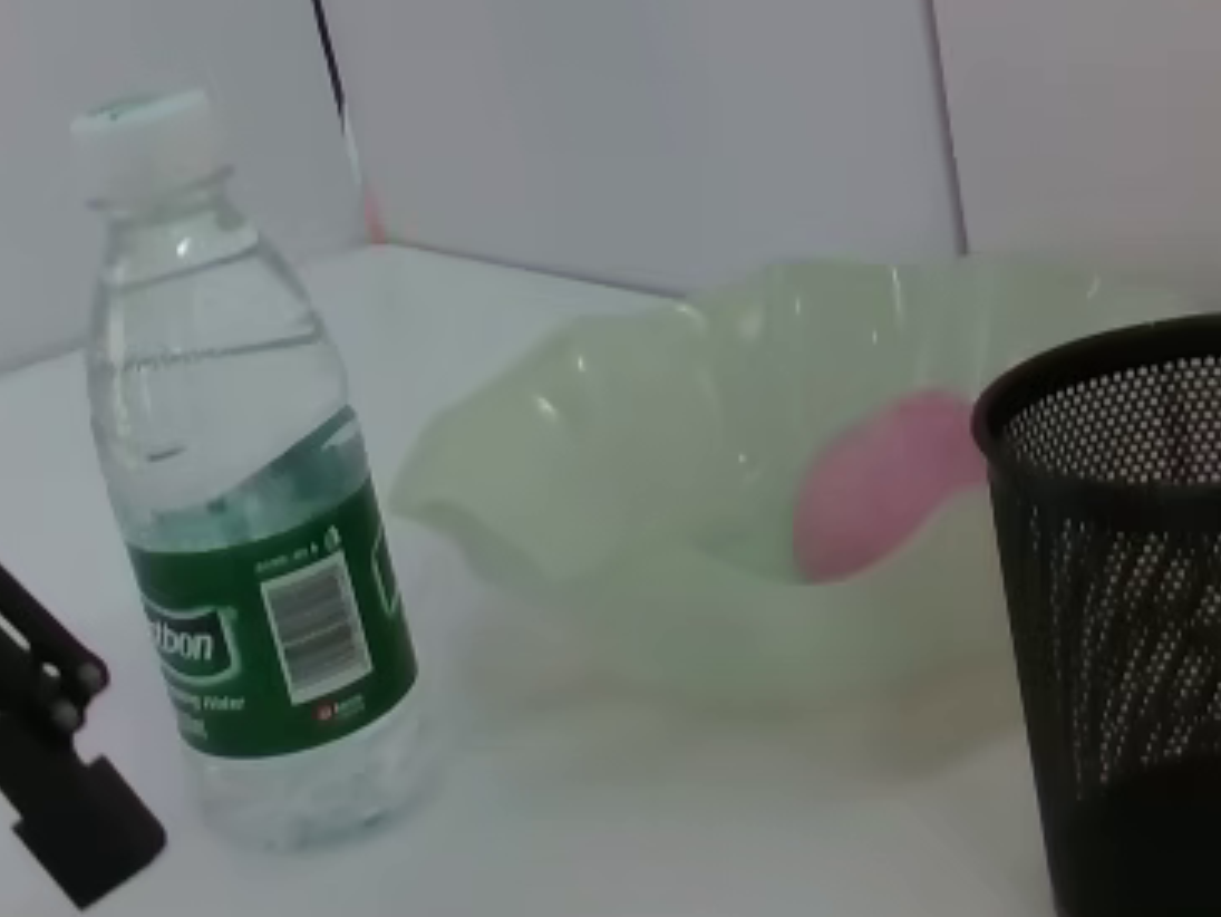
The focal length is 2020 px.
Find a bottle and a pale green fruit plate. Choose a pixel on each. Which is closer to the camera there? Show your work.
Bottle: at (215, 376), depth ≈ 44.7 cm
Pale green fruit plate: at (610, 483), depth ≈ 59.0 cm
Compare the depths: 44.7 < 59.0
Answer: bottle
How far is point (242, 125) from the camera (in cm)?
96.8
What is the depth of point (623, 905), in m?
0.43
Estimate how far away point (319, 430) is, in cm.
45.8
